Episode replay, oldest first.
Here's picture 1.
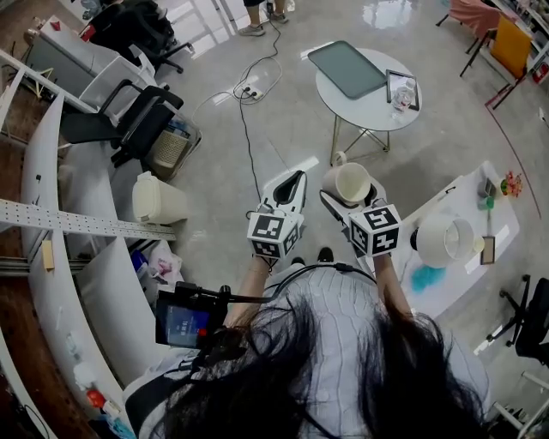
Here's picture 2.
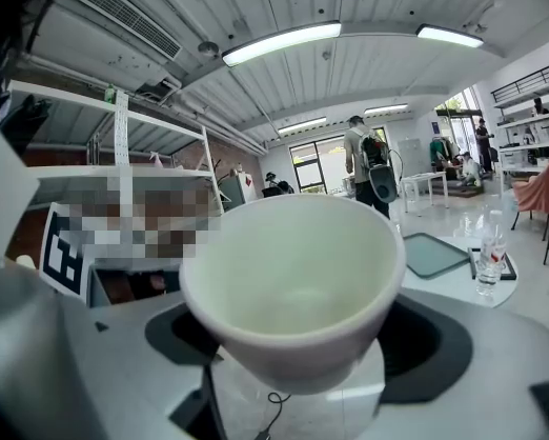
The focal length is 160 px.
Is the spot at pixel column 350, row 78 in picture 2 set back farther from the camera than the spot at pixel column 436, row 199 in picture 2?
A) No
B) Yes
A)
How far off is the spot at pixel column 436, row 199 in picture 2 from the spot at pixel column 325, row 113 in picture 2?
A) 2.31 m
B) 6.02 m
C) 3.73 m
C)
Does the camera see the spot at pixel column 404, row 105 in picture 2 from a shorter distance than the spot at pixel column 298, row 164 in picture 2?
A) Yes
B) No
A)
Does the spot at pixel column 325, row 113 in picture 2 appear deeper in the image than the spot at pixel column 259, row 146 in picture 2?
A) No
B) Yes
A)
